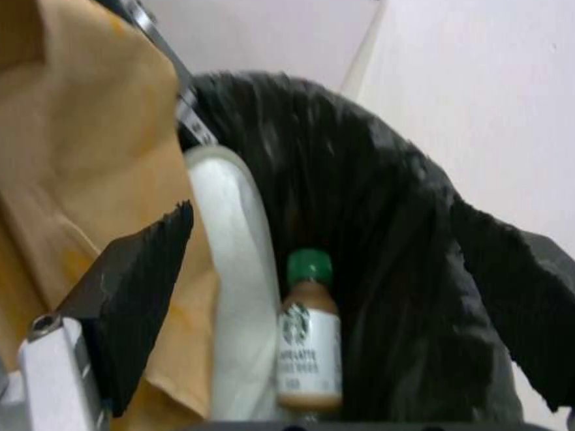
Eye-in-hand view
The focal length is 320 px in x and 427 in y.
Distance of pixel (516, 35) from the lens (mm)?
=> 558 mm
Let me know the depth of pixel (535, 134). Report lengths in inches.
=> 20.8 in
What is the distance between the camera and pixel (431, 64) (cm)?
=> 70.9 cm
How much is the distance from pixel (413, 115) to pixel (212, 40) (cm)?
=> 51.4 cm
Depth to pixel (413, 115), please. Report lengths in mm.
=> 752 mm
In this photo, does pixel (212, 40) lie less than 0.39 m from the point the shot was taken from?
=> No
